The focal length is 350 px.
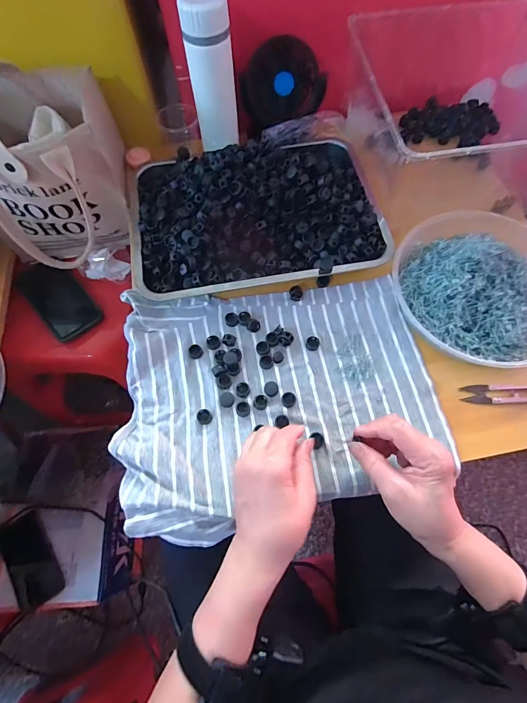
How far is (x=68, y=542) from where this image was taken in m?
0.67

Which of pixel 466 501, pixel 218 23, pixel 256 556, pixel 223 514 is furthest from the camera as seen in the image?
pixel 466 501

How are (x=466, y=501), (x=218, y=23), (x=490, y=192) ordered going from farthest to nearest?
(x=466, y=501) > (x=490, y=192) > (x=218, y=23)

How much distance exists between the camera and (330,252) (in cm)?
47.2

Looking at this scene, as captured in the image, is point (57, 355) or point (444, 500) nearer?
point (444, 500)

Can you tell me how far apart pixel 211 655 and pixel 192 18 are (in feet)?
2.10

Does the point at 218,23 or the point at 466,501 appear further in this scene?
the point at 466,501

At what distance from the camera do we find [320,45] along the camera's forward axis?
2.128 ft

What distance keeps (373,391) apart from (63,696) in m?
0.86

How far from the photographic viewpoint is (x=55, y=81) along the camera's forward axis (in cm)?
47.7

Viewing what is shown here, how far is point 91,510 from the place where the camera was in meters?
0.69

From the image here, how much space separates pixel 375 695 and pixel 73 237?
2.156ft

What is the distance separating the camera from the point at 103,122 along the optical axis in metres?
0.48

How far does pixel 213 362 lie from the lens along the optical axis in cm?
44.6

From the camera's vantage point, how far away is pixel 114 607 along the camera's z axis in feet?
2.51

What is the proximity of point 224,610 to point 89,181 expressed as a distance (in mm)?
529

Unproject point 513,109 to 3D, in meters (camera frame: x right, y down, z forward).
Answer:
(0.467, -0.451, 0.654)

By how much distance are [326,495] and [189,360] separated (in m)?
0.23

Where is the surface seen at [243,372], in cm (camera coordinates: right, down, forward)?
(-2.5, 2.7, 44.0)

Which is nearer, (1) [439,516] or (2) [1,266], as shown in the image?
(1) [439,516]

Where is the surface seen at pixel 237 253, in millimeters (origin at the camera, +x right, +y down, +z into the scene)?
(-35, -134, 479)

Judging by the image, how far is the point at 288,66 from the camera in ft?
1.64

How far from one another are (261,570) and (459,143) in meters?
0.69
